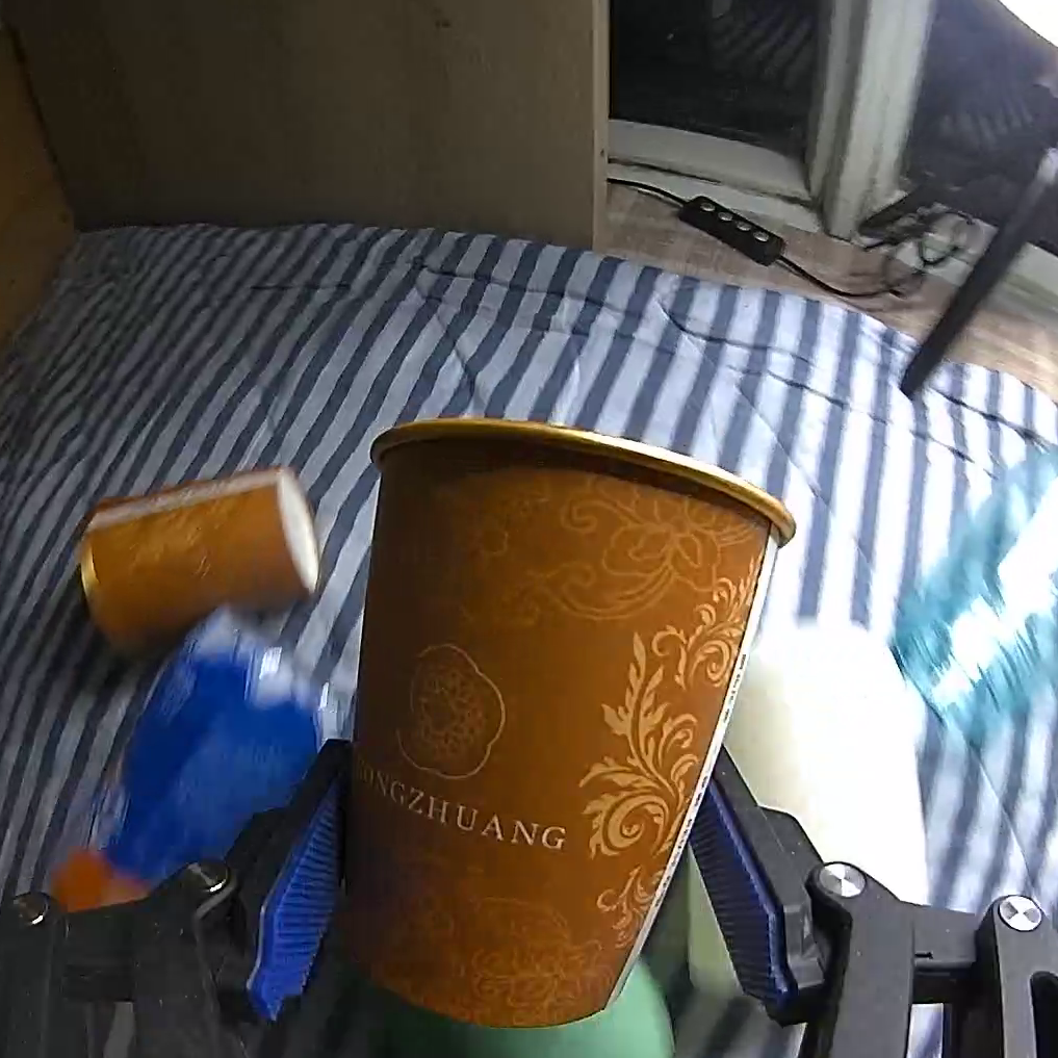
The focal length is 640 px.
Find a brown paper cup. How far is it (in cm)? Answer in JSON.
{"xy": [566, 589], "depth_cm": 7.6}
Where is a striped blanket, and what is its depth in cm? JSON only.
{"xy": [288, 368], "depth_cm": 34.4}
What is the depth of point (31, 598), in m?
0.31
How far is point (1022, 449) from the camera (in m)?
0.26
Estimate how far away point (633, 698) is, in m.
0.08
